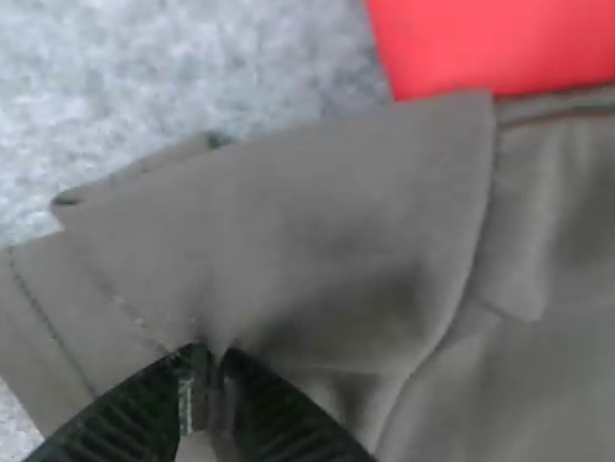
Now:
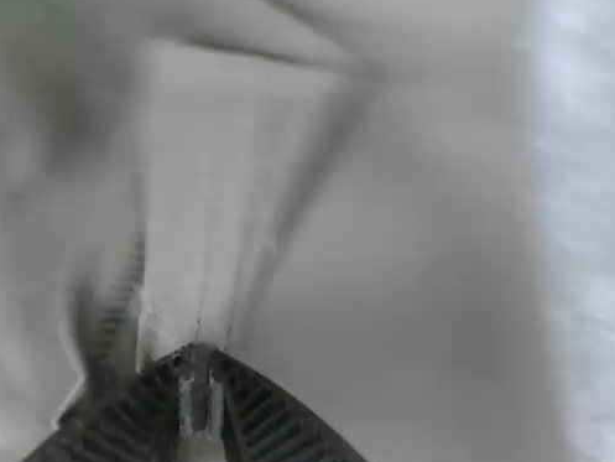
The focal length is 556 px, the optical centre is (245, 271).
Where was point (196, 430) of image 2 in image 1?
on the gripper
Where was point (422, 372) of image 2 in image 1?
out of view
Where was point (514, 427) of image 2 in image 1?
out of view
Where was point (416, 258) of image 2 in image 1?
out of view
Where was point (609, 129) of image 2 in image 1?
out of view
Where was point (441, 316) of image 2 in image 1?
out of view
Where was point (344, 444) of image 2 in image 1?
on the gripper
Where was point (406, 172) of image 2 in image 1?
out of view
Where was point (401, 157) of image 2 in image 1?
out of view
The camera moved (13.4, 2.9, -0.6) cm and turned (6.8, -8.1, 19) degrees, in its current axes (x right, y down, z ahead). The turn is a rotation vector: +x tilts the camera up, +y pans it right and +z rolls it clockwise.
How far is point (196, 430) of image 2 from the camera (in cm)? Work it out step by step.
In image 1: it moves with the camera, so can't triangulate
Depth by eye ~ 12.2 cm
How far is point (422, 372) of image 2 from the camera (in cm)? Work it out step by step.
In image 1: out of view, so can't triangulate
Depth by eye ~ 12.9 cm
